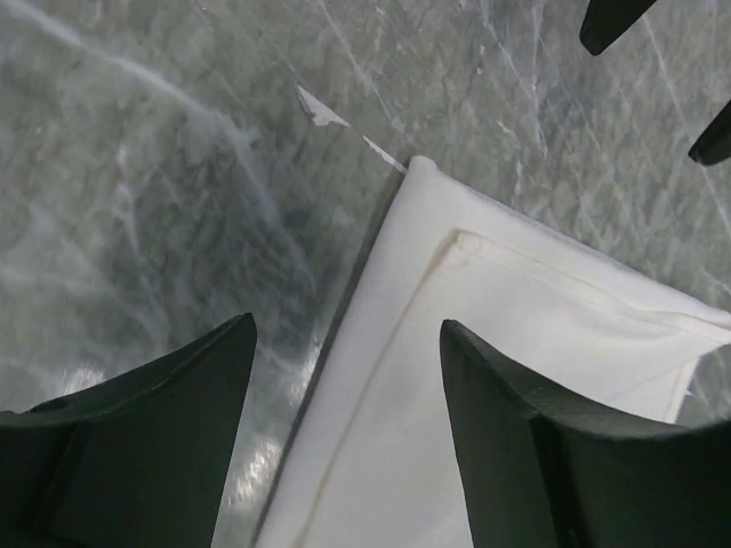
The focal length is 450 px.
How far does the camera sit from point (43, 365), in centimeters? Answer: Close to 17.1cm.
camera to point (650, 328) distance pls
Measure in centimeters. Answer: It's roughly 26.8cm from the lens.
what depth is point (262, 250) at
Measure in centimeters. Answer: Approximately 19.8cm.
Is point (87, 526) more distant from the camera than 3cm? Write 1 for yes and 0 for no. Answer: 1
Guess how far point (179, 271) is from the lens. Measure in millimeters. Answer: Roughly 186mm from the viewpoint.
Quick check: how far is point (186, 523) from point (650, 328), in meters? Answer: Looks like 0.274m.
